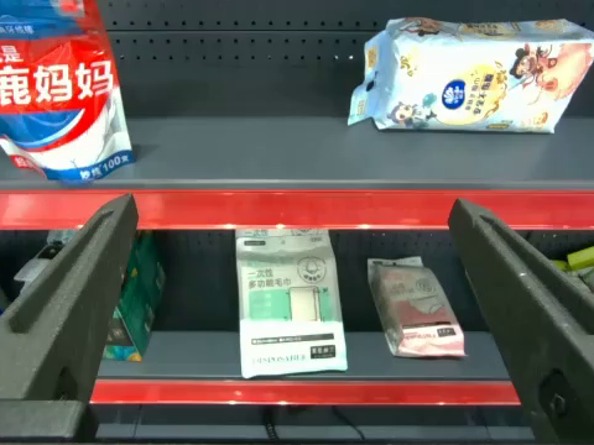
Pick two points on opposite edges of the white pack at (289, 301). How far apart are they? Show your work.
Real size ≈ 16.7 cm
Opposite edges: (241, 304), (338, 299)
Size in pixels = sqrt((338 - 241)^2 + (304 - 299)^2) = 97 px
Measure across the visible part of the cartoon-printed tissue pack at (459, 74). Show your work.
Real size ≈ 21.7 cm
Opposite edges: (366, 74), (585, 76)
Size in pixels = sqrt((585 - 366)^2 + (76 - 74)^2) = 219 px
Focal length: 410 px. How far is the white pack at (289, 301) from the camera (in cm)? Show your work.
Distance = focal length * real size / size in pixels = 410 * 16.7 / 97 = 70.6 cm
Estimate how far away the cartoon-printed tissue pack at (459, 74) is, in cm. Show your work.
Distance = focal length * real size / size in pixels = 410 * 21.7 / 219 = 40.6 cm
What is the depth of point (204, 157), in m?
0.429
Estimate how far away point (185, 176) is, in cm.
40.3
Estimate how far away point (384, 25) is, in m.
0.587
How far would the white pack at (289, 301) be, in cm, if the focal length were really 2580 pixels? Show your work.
Distance = focal length * real size / size in pixels = 2580 * 16.7 / 97 = 444.2 cm
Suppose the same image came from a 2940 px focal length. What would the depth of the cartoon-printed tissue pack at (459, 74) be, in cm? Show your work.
Distance = focal length * real size / size in pixels = 2940 * 21.7 / 219 = 291.3 cm
